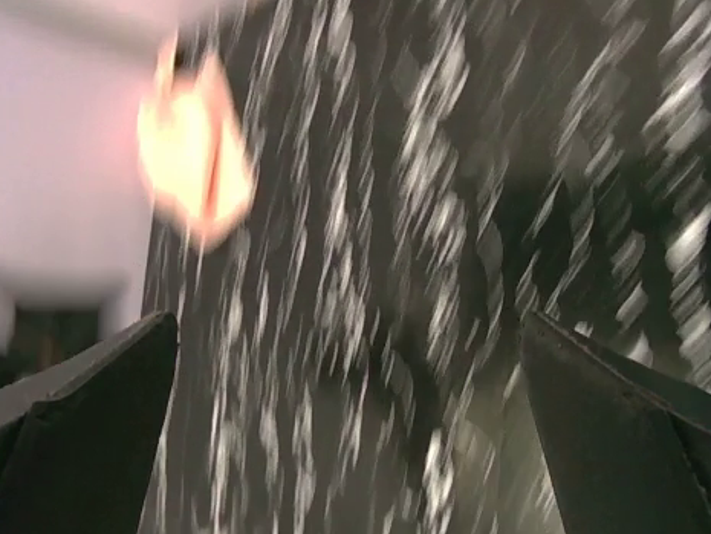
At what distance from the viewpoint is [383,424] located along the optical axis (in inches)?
20.60

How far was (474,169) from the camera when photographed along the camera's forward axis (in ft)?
1.599

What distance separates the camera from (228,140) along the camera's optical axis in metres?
0.759

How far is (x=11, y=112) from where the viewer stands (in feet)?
2.573

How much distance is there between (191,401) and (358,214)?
0.341m

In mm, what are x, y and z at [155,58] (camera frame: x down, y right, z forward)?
(-324, -312, 920)

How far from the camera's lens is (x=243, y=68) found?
0.758 m

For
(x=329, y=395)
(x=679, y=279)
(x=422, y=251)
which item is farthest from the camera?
(x=329, y=395)

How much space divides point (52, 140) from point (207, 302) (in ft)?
1.086

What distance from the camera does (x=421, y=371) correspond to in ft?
1.642

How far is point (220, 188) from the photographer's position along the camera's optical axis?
2.469 feet

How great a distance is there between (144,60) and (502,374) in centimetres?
74.9

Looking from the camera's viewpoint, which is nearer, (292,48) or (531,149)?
(531,149)

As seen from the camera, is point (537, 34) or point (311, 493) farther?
point (311, 493)

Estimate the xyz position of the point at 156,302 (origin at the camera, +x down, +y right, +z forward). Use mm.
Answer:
(50, -283, 853)

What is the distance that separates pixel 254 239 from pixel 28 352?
0.938 ft

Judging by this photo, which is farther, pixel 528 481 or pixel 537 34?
pixel 537 34

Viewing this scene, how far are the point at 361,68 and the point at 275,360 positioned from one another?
1.033 feet

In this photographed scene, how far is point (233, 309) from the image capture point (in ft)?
2.308

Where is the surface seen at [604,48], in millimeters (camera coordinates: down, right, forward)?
(-156, 178, 421)

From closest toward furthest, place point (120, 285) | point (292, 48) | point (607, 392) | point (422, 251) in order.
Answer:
point (607, 392) < point (422, 251) < point (292, 48) < point (120, 285)

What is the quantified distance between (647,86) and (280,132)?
40.4 centimetres

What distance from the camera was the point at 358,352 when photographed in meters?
0.553
